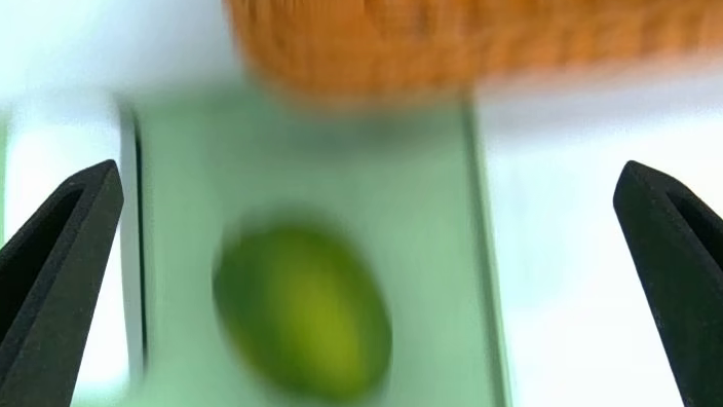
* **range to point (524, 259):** 29.4 cm
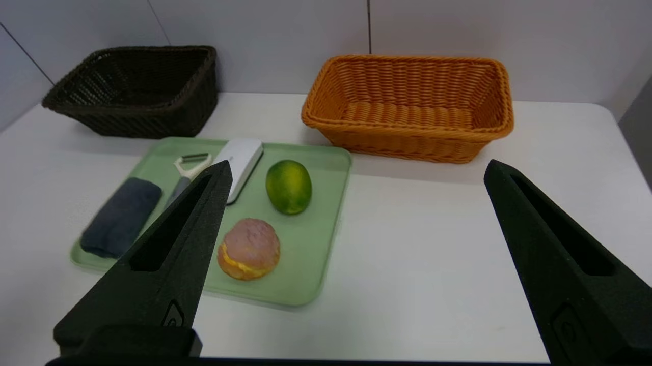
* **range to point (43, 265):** 47.4 cm
